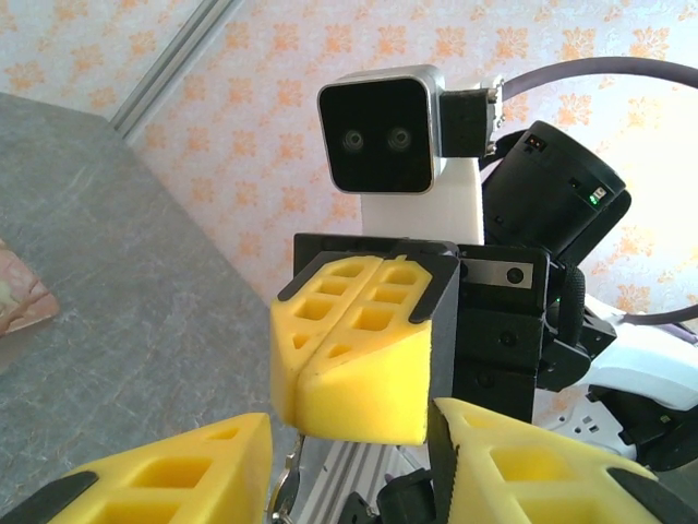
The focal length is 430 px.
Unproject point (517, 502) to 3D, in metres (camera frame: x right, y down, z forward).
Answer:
(0.023, 0.031, 0.056)

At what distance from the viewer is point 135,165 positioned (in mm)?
763

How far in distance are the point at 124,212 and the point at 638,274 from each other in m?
0.80

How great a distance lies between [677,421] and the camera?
37.8cm

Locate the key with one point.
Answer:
[285, 480]

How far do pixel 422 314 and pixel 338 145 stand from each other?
0.08 metres

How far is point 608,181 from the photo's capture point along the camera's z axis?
20.4 cm

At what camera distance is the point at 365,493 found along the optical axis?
0.61 m

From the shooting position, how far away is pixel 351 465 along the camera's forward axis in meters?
0.64

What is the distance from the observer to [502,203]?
0.710 ft

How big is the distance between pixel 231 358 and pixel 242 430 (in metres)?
0.55

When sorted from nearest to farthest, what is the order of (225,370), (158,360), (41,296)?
(41,296) < (158,360) < (225,370)

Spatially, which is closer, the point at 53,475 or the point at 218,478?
the point at 218,478

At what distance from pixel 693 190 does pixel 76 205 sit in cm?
88.3

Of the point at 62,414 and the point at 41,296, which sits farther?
the point at 62,414

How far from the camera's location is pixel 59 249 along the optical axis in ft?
1.62

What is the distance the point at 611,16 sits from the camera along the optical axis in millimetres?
630

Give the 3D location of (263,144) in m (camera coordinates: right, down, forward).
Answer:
(-0.147, -0.216, 0.784)
